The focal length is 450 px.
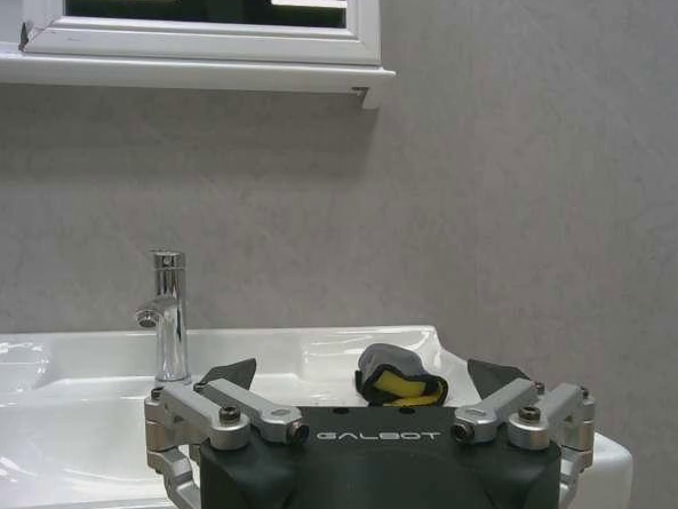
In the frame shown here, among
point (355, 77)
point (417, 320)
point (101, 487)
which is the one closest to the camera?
point (101, 487)

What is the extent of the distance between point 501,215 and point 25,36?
2.439 ft

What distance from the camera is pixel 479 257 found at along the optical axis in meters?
0.758

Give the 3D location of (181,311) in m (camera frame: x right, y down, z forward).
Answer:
(-0.223, 0.081, 0.631)

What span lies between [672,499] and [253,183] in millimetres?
919

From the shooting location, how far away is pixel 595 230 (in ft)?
2.559

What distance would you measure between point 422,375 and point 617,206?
524mm

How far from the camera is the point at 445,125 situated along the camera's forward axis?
2.488 ft

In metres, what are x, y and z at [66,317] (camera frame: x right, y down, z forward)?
(-0.423, 0.098, 0.688)

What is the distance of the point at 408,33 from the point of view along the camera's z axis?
75.6cm

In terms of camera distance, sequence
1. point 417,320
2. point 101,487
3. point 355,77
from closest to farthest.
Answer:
point 101,487, point 355,77, point 417,320

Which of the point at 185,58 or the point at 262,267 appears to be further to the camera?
the point at 262,267

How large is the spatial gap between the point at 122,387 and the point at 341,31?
59.4cm

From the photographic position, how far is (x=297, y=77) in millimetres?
633

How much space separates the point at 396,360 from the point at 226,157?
1.369 feet

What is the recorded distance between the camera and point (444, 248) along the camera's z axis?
0.752 metres

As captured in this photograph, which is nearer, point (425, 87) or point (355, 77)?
point (355, 77)

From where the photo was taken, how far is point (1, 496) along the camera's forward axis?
19.12 inches

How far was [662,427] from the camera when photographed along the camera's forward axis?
0.780 m

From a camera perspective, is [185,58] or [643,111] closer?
[185,58]

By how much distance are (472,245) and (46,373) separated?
0.688m

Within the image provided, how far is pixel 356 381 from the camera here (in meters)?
0.617

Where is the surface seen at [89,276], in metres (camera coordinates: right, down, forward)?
(-0.388, 0.034, 0.693)
